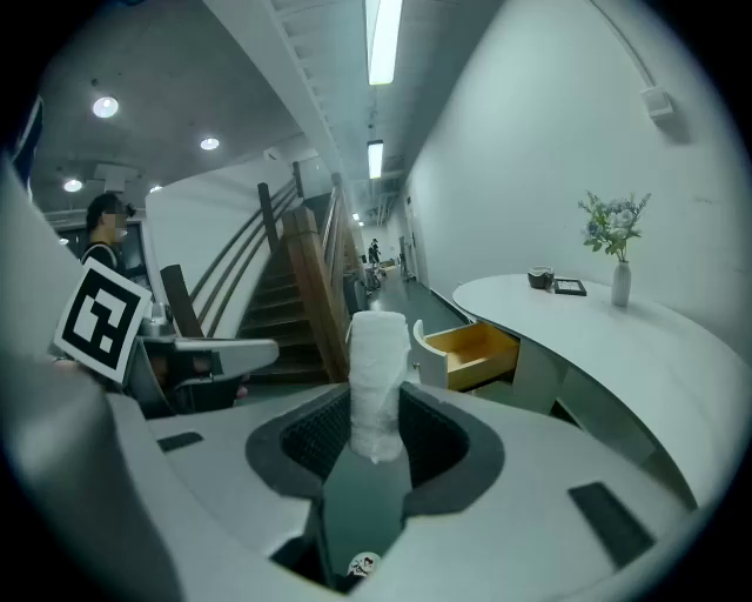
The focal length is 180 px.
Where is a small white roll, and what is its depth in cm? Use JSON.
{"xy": [377, 382], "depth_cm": 10.0}
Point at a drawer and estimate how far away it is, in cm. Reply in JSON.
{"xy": [475, 352], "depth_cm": 64.5}
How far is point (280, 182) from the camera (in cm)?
328.7
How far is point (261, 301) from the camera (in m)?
2.200
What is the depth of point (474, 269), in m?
1.486
